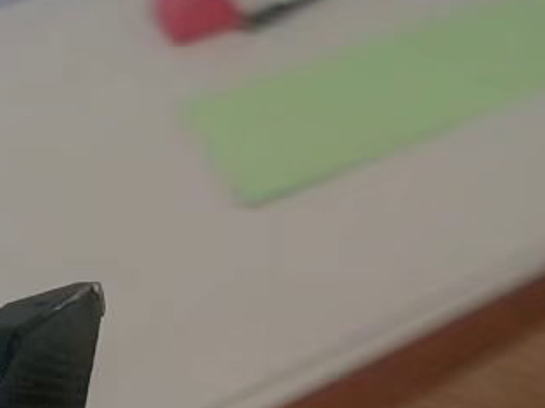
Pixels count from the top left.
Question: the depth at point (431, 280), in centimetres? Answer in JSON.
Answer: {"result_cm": 24.4}

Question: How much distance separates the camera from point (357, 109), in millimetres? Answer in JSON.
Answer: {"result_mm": 344}

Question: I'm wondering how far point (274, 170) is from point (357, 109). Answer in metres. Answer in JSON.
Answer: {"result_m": 0.060}

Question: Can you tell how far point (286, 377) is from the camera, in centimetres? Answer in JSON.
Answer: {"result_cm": 22.1}

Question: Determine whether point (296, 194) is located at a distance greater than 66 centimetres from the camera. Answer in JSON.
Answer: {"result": false}

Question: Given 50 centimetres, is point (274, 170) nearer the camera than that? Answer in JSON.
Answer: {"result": true}

